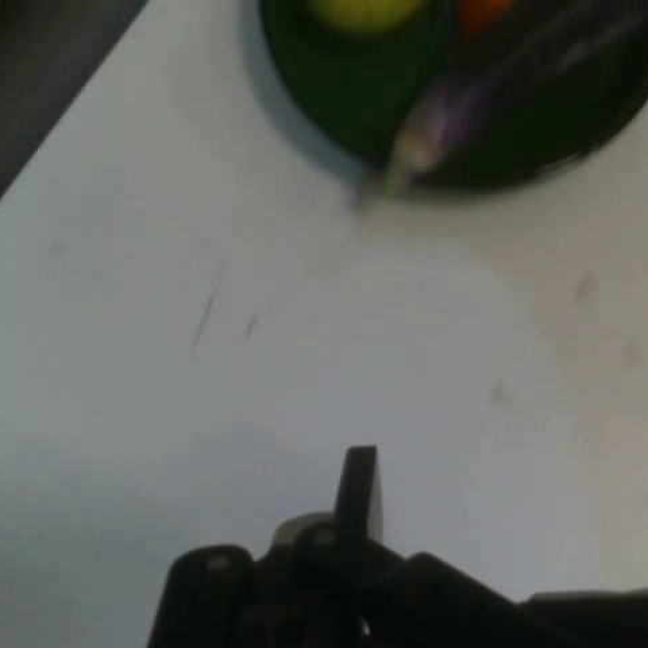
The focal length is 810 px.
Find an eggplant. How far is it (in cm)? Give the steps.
Location: (537, 39)
Opposite edges: (486, 29), (531, 97)
Size in pixels = √((531 - 486)² + (97 - 29)²) = 82 px
Physical size ≈ 4.0 cm
Distance from the camera = focal length × physical size / size in pixels = 810 × 4.0 / 82 = 39.5 cm
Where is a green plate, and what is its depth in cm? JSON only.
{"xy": [355, 88], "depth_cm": 45.0}
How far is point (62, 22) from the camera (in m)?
0.452
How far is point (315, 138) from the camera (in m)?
0.447
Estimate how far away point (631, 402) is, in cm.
42.4
